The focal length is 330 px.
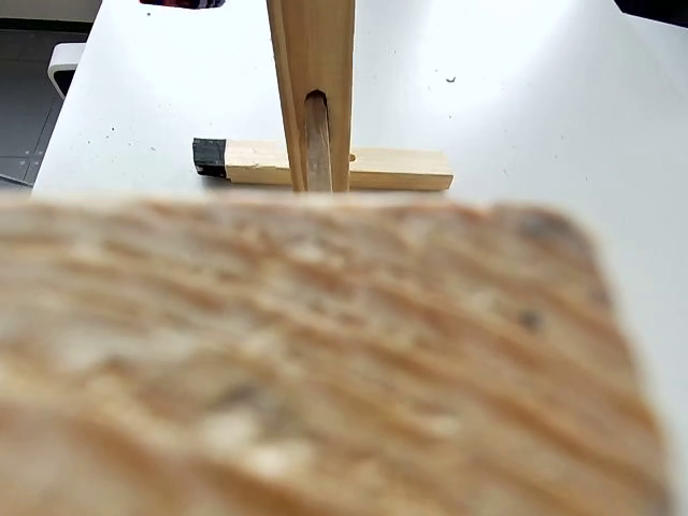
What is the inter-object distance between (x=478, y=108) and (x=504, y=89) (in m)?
0.06

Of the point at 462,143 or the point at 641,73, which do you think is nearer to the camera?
the point at 462,143

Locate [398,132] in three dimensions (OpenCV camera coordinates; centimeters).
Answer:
(7.0, -15.7, 35.2)

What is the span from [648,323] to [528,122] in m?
0.25

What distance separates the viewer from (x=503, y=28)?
0.46 meters

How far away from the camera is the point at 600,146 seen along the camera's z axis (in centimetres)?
38.0

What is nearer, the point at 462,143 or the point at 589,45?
the point at 462,143

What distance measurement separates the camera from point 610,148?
38.0 centimetres

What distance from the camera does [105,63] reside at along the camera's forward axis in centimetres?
34.0

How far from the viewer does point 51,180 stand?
0.906 ft

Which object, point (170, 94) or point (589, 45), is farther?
point (589, 45)

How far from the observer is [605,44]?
1.566ft

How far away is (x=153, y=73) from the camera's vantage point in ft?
1.12

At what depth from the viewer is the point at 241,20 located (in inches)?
15.59

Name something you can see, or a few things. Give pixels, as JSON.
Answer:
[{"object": "crossbar", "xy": [319, 139]}]

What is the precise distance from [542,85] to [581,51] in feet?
0.41

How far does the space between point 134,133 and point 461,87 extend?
365 mm

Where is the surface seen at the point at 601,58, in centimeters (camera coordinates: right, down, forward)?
(38.1, -31.2, 45.9)
